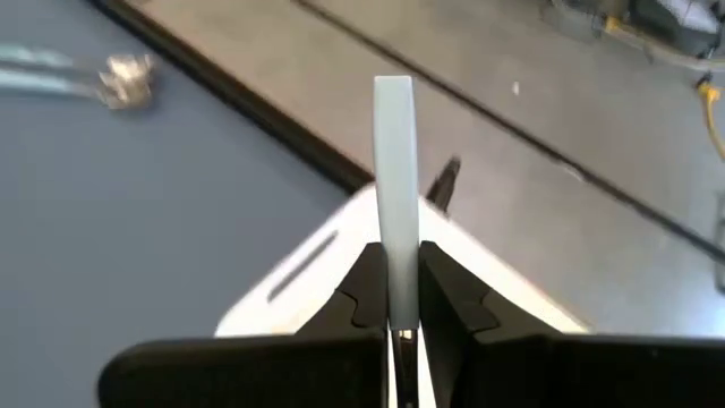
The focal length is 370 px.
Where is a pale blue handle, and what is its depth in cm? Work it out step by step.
Position in the image: (395, 170)
Edge pixels: (391, 76), (404, 329)
Span in pixels = sqrt((404 - 391)^2 + (329 - 76)^2) = 253 px
True span: about 7.6 cm
Distance = focal length * true span / span in pixels = 370 * 7.6 / 253 = 11.1 cm
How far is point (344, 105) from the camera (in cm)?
155.9
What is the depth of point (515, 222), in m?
1.393
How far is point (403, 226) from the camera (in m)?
0.110
